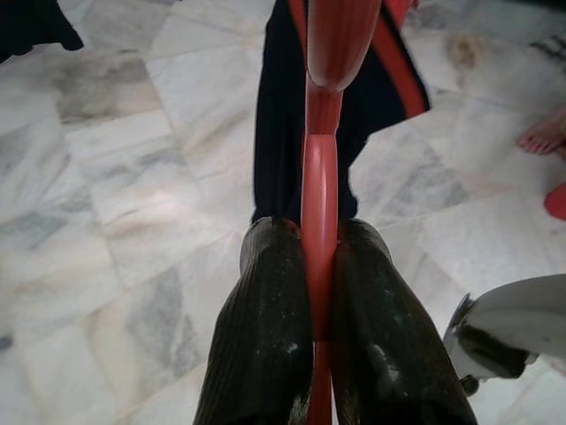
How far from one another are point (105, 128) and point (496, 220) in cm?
109.4

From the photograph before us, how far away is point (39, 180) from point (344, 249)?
3.727ft

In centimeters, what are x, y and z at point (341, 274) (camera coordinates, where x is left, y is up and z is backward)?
(-1.1, -1.2, -7.1)

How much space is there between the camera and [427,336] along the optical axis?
6.0cm

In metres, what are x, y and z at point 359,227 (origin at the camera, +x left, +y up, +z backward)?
(-0.017, -0.004, -0.085)

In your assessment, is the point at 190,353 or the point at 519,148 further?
the point at 519,148

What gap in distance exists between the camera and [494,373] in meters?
0.410

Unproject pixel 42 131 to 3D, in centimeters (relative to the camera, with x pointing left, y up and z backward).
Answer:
(71.9, 23.7, -103.6)

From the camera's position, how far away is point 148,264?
2.849 feet

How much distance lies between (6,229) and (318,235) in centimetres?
111.5

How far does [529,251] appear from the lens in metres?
0.861

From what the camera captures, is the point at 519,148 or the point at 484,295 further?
the point at 519,148

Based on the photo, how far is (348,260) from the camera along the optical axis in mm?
71

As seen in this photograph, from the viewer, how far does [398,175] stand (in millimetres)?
965

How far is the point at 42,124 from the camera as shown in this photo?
1047 mm

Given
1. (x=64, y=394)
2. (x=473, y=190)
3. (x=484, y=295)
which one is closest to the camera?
(x=484, y=295)

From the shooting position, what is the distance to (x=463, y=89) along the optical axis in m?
1.096

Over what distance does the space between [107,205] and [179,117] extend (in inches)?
12.51

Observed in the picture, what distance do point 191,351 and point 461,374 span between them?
21.60 inches

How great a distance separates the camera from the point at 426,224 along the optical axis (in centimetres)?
89.5

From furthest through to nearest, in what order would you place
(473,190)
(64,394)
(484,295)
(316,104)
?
(473,190) > (64,394) > (484,295) > (316,104)

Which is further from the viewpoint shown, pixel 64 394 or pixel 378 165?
pixel 378 165

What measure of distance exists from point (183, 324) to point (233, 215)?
285mm
